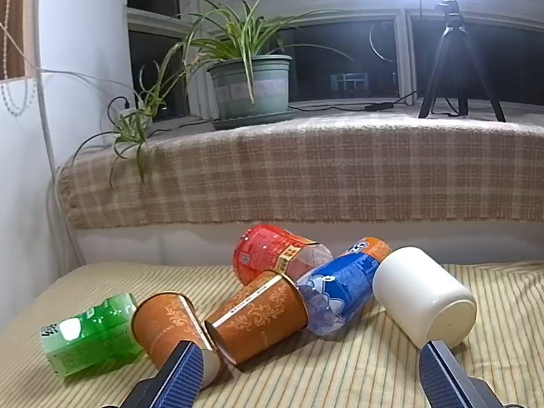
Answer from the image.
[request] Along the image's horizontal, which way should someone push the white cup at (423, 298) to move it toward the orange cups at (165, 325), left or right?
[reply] left
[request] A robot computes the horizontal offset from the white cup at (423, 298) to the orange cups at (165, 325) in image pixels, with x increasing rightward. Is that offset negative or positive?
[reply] negative
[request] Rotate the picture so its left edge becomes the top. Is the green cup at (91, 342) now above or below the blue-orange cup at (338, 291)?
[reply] above
